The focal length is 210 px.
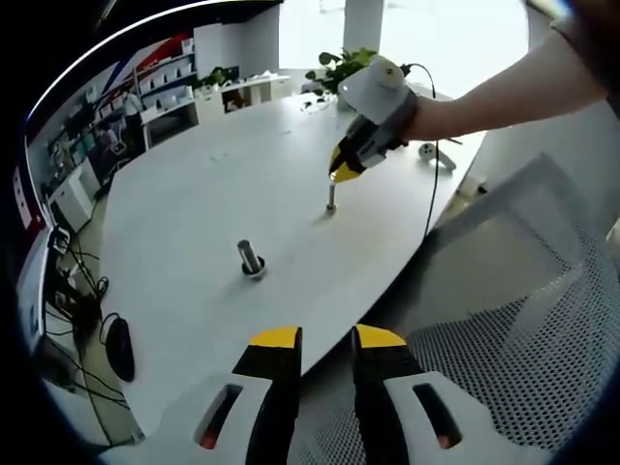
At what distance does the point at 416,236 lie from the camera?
344 millimetres

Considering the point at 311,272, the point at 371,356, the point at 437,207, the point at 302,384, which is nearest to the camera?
the point at 371,356

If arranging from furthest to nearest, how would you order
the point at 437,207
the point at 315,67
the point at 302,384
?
the point at 315,67, the point at 437,207, the point at 302,384

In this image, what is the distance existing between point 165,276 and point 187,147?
614 mm

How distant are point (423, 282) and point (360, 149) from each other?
215mm

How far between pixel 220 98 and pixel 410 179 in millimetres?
2966

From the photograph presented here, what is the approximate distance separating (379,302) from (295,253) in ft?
0.479

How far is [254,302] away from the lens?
0.852 ft

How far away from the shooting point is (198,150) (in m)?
0.595

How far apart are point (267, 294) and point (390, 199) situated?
306 millimetres

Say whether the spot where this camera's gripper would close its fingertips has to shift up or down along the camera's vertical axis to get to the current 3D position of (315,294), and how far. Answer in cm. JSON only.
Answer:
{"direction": "down", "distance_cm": 2.9}

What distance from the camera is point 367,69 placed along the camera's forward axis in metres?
0.158

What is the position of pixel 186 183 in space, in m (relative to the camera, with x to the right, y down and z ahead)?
(-0.376, -0.143, 0.454)

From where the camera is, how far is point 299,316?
0.823ft

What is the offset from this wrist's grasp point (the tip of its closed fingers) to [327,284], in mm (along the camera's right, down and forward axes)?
(8, 17, 158)

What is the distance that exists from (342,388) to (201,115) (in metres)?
3.174

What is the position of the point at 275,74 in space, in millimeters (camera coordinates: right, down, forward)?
(-878, -2917, 2766)

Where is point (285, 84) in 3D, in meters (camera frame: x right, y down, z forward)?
(-0.628, -2.432, 2.599)

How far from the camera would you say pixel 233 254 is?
0.311 m

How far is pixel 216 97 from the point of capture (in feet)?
6.827

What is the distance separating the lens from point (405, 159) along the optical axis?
548 millimetres

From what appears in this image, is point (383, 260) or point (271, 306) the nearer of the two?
point (271, 306)

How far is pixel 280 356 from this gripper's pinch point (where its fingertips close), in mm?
50

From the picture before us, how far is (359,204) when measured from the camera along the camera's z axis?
0.396 meters

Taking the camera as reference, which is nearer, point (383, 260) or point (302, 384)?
point (302, 384)

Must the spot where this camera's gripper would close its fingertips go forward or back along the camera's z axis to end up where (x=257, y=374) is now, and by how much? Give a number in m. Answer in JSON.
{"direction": "back", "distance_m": 0.061}
